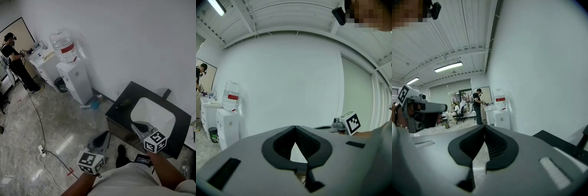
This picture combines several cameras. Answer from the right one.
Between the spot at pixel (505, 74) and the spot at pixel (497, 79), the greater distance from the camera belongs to the spot at pixel (497, 79).
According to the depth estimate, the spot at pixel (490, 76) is 2.70 m from the camera.
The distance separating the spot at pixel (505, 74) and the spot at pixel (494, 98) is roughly 0.58 m.
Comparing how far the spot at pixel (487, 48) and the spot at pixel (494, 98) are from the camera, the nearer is the spot at pixel (494, 98).
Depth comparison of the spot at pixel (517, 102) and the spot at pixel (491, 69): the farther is the spot at pixel (491, 69).
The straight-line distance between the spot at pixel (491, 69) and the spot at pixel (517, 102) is 1.87 m.
